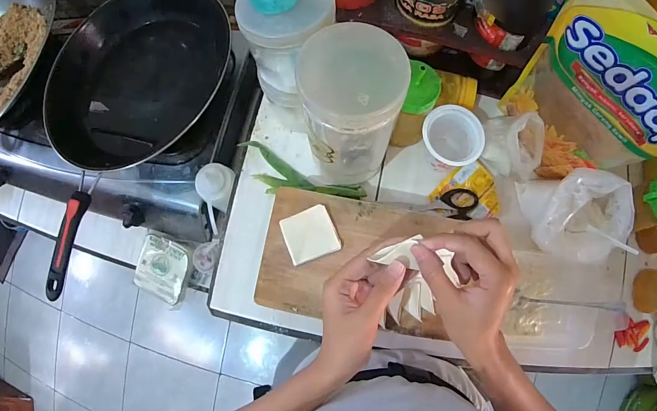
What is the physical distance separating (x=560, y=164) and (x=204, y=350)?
4.266 feet

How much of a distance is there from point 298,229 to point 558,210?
29.3cm

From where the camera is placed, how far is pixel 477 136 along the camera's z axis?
40.3 cm

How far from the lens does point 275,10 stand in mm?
293

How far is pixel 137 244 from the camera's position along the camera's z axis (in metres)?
0.666

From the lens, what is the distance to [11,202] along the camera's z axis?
27.50 inches

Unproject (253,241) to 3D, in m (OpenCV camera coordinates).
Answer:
(-0.093, 0.045, 0.469)

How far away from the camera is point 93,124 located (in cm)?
55.6

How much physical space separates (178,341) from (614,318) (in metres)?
1.370

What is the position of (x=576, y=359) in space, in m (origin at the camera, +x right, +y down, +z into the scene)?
(0.347, 0.215, 0.417)

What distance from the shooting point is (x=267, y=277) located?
1.315 ft

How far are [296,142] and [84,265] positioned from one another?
1333mm

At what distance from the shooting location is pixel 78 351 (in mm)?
1288

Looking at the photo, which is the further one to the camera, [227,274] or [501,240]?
[227,274]

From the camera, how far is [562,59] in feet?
1.010

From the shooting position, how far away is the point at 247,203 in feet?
1.561

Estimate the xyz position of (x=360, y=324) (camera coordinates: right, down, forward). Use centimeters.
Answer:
(2.5, 9.3, 28.7)

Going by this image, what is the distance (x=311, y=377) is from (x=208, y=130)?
1.432ft

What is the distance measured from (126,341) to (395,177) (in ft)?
4.455
